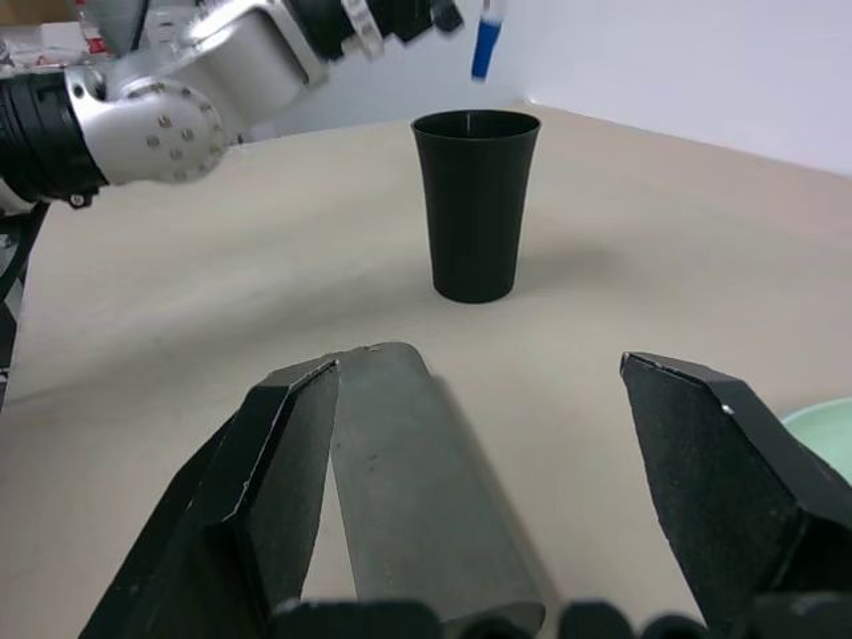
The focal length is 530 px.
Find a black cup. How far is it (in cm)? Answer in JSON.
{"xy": [474, 249], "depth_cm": 32.7}
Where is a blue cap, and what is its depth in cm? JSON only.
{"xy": [483, 43], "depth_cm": 28.3}
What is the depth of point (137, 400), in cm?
27.9
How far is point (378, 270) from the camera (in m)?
0.40
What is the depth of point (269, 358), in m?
0.30
